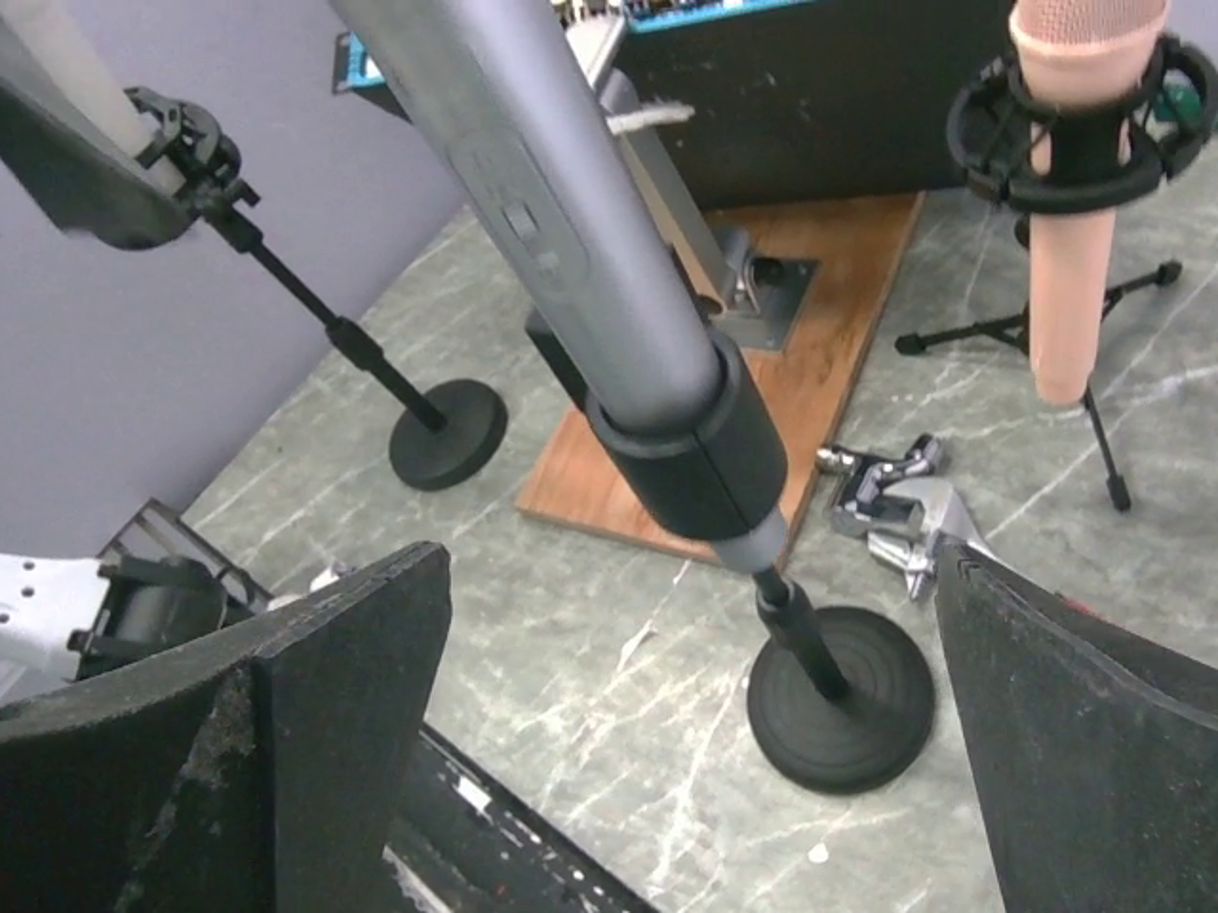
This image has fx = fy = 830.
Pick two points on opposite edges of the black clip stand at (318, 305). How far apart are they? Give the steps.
Actual span: about 31.1 cm
Edges: (154, 142), (480, 467)
Apparent span = sqrt((480 - 154)^2 + (467 - 142)^2) = 460 px
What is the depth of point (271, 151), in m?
0.79
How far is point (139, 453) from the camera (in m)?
0.78
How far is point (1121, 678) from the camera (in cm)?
8.3
